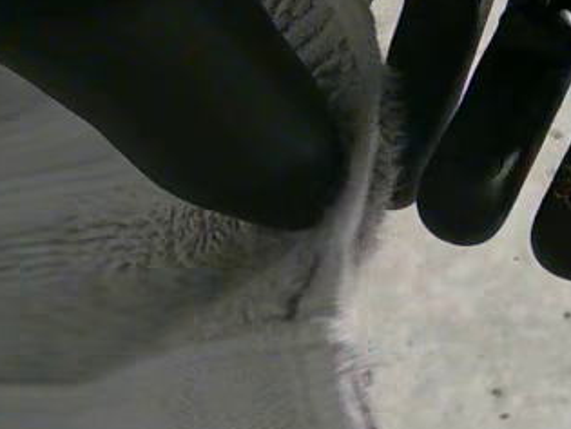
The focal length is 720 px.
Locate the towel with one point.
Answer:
(8, 324)

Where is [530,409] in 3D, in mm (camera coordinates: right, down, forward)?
(254, 203, 709)

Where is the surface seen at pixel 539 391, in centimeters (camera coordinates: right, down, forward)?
(26.8, 18.8, 72.4)

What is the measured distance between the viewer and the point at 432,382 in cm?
67.0

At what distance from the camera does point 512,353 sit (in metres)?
0.727

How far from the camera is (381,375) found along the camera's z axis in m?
0.658

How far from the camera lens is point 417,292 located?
0.701 metres

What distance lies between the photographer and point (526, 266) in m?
0.779

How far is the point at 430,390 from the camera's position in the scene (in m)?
0.667

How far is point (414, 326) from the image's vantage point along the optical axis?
68.4cm

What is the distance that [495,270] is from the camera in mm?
758
